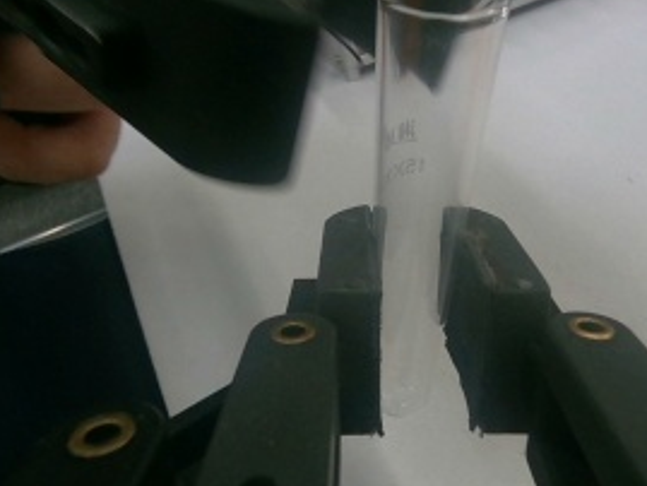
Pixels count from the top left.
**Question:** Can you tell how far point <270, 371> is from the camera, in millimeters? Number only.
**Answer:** 66

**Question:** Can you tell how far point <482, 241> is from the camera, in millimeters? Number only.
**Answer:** 87

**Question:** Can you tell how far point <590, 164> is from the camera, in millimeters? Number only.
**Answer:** 230

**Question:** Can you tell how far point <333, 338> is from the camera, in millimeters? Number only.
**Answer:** 71

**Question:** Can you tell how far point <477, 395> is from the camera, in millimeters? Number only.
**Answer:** 80

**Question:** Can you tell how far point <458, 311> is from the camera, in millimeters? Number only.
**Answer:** 87

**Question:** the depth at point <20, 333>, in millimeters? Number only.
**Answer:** 274

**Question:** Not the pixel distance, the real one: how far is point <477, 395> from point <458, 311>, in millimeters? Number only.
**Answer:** 14

